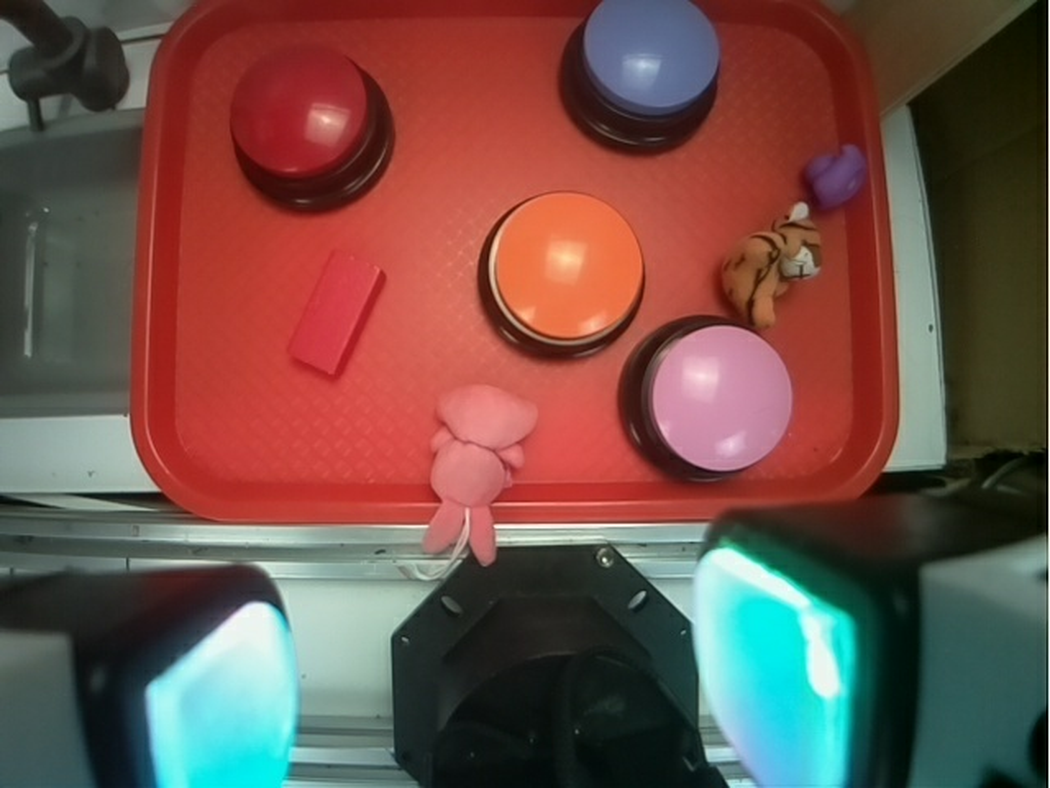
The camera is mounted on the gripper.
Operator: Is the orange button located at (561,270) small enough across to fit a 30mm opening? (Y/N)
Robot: N
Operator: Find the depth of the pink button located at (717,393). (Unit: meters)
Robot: 0.257
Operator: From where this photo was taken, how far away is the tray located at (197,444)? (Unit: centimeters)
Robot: 28.4
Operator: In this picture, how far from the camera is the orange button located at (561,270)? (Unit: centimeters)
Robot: 25.7
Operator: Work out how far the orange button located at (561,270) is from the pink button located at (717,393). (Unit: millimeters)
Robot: 95
